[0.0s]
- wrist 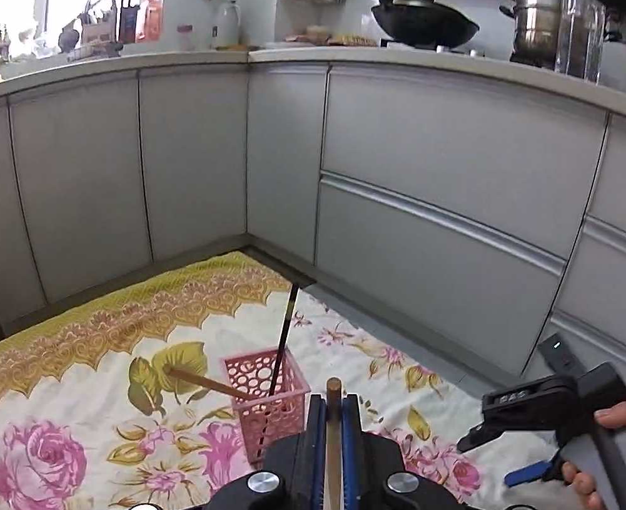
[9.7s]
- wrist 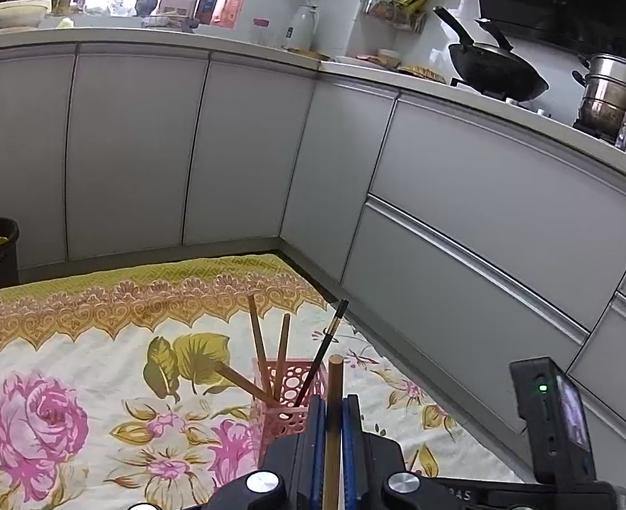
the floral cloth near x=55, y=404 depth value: 0.350m
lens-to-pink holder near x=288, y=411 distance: 0.330m
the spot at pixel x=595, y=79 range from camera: 0.734m
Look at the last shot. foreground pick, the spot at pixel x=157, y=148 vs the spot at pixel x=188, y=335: the spot at pixel x=188, y=335
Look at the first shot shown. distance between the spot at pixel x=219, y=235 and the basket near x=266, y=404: 1.151m
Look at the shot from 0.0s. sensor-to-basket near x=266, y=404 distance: 0.340m
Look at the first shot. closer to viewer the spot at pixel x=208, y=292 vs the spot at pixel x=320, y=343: the spot at pixel x=320, y=343
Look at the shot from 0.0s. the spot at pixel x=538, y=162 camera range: 0.668m
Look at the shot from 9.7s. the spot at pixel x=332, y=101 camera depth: 1.215m
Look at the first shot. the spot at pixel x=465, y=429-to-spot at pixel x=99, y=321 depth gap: 0.148m
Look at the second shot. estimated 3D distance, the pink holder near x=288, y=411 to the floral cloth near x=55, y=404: 0.281m
